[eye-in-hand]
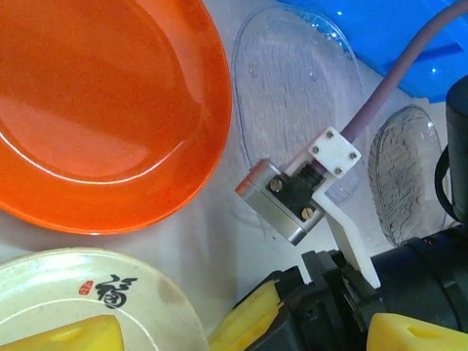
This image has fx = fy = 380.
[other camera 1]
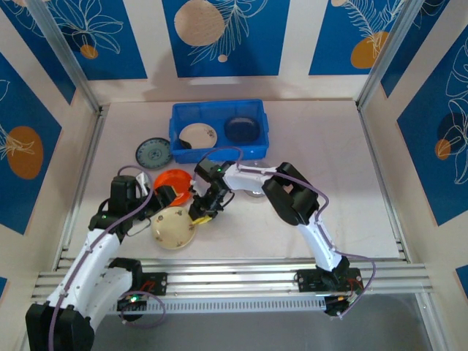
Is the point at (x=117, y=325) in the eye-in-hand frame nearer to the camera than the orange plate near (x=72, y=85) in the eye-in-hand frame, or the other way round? the point at (x=117, y=325) in the eye-in-hand frame
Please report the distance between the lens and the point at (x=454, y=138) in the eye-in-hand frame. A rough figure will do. 15 cm
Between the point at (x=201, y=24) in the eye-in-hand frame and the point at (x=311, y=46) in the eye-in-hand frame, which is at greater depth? the point at (x=311, y=46) in the eye-in-hand frame
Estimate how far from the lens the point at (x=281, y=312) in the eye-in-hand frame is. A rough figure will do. 17 cm
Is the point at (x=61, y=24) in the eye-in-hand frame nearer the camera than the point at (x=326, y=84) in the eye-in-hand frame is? yes
